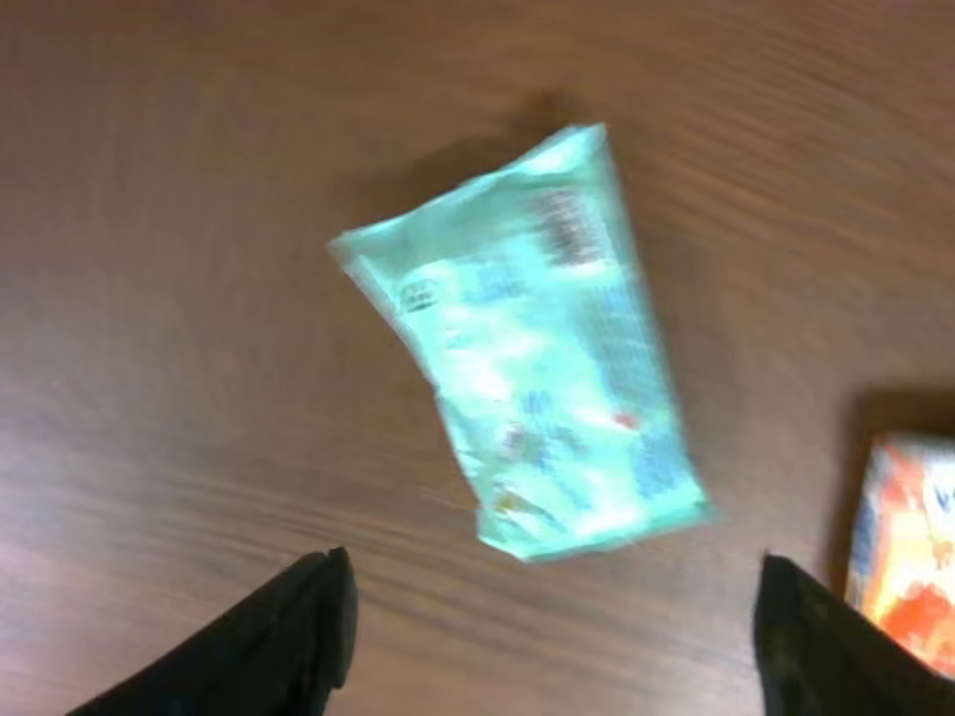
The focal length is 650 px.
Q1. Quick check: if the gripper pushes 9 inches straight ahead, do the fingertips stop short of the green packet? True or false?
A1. false

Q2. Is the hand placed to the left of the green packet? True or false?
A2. false

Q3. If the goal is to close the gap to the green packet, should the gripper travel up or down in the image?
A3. up

